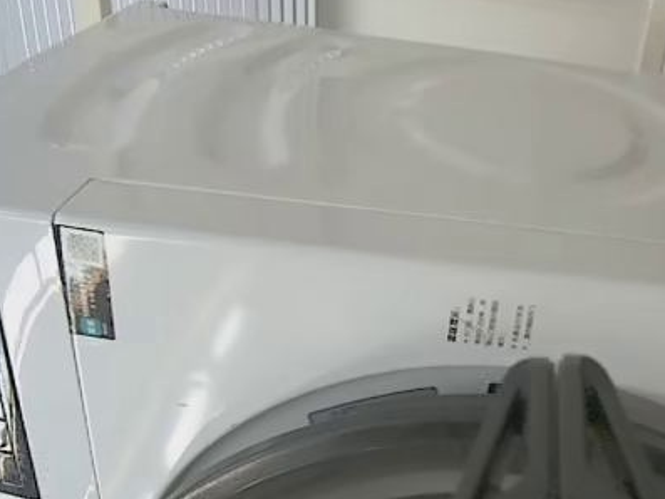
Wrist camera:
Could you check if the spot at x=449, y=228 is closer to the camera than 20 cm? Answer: no
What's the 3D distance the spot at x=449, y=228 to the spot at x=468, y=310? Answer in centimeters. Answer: It comes to 4.8 cm.
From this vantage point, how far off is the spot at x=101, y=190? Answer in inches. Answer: 18.7 in from the camera.
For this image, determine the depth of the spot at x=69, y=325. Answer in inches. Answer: It's 18.9 in away.
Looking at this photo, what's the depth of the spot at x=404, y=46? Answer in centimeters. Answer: That's 80.8 cm.
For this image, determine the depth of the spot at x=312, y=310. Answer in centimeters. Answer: Depth: 44.7 cm.
